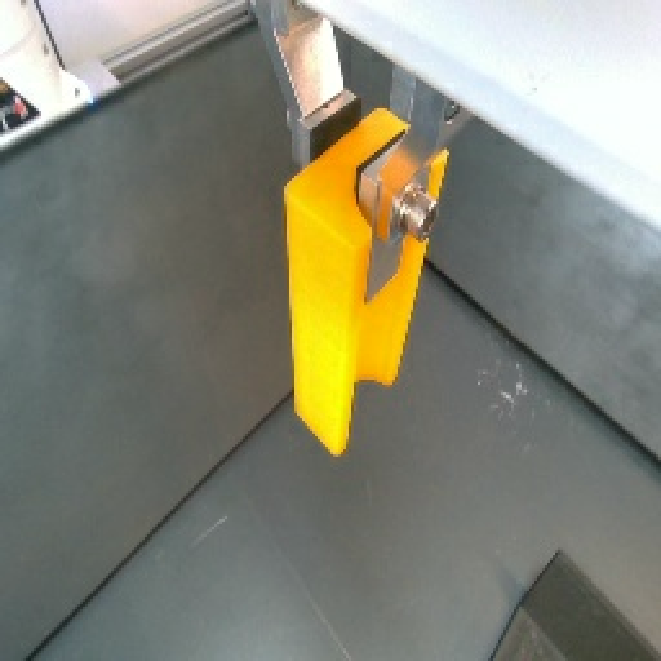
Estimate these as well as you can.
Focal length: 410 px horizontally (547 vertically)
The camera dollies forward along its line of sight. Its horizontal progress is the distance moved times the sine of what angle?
37 deg.
